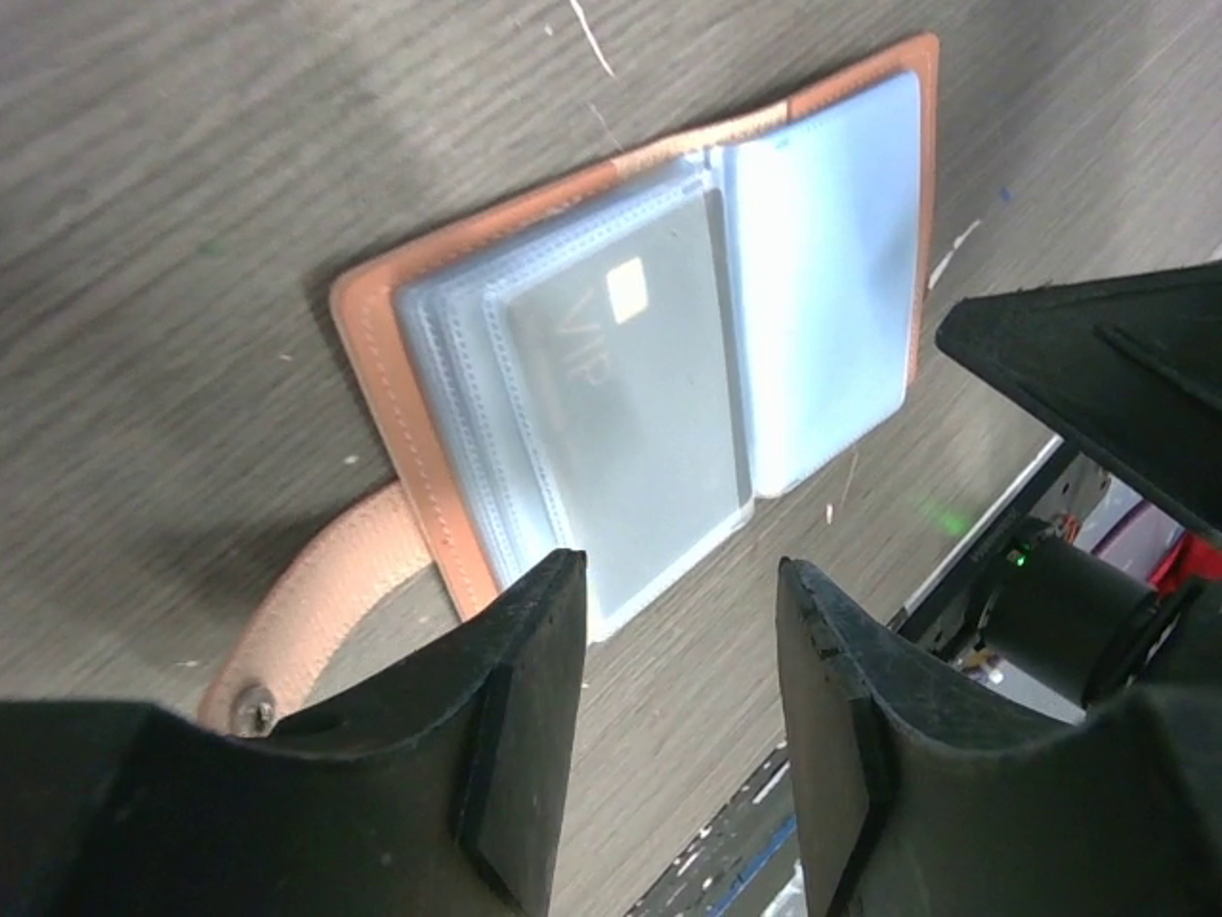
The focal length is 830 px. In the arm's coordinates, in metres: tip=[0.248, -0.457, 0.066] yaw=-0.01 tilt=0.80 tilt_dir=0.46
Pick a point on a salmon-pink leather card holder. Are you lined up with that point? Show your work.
Salmon-pink leather card holder: pixel (646, 365)
Where the gripper would land if it went straight down: (567, 487)
Error right in the picture ≈ 0.020 m
Error up in the picture ≈ 0.022 m
Picture right, in the arm's axes = (cos(yaw), sin(yaw)) = (cos(-0.01), sin(-0.01)) = (1.000, -0.010)
Picture up, in the arm's axes = (-sin(yaw), cos(yaw)) = (0.010, 1.000)
Move = error right × picture right + error up × picture up = 0.020 × (1.000, -0.010) + 0.022 × (0.010, 1.000) = (0.020, 0.022) m
New position = tip + move = (0.248, -0.457) + (0.020, 0.022) = (0.268, -0.435) m
Distance to move = √(0.020² + 0.022²) = 0.030 m
Lined up (within 0.02 m)? 0.030 ≥ 0.02, so no
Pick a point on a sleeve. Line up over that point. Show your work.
Sleeve: pixel (825, 287)
Where the gripper would land if it went straight down: (567, 487)
Error right in the picture ≈ 0.074 m
Error up in the picture ≈ 0.027 m
Picture right, in the arm's axes = (cos(yaw), sin(yaw)) = (cos(-0.01), sin(-0.01)) = (1.000, -0.010)
Picture up, in the arm's axes = (-sin(yaw), cos(yaw)) = (0.010, 1.000)
Move = error right × picture right + error up × picture up = 0.074 × (1.000, -0.010) + 0.027 × (0.010, 1.000) = (0.074, 0.026) m
New position = tip + move = (0.248, -0.457) + (0.074, 0.026) = (0.322, -0.431) m
Distance to move = √(0.074² + 0.026²) = 0.078 m
Lined up before the move (within 0.02 m)? 0.078 ≥ 0.02, so no
